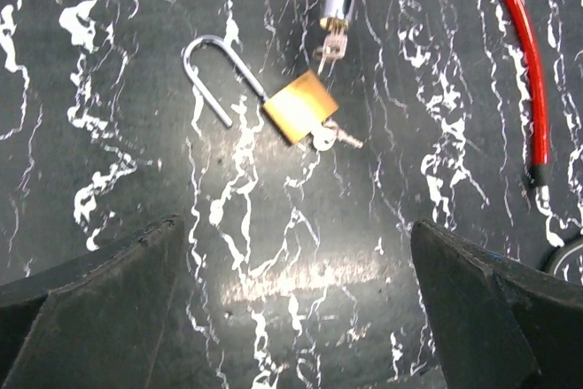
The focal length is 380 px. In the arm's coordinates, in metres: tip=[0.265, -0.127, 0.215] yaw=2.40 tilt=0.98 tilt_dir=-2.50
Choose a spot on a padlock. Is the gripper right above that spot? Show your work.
Padlock: pixel (299, 107)
Spot straight below the gripper: (240, 216)
Offset right in the picture ≈ 0.050 m
Offset up in the picture ≈ 0.098 m
Picture right, in the arm's axes = (cos(yaw), sin(yaw)) = (cos(2.40), sin(2.40)) = (-0.737, 0.675)
Picture up, in the arm's axes = (-sin(yaw), cos(yaw)) = (-0.675, -0.737)
Move = offset right * picture right + offset up * picture up = 0.050 * (-0.737, 0.675) + 0.098 * (-0.675, -0.737) = (-0.103, -0.038) m
Goal = tip + move = (0.265, -0.127) + (-0.103, -0.038) = (0.162, -0.165) m
Distance to move = sqrt((-0.103)^2 + (-0.038)^2) = 0.110 m
Lined up (within 0.02 m)? 0.110 >= 0.02, so no
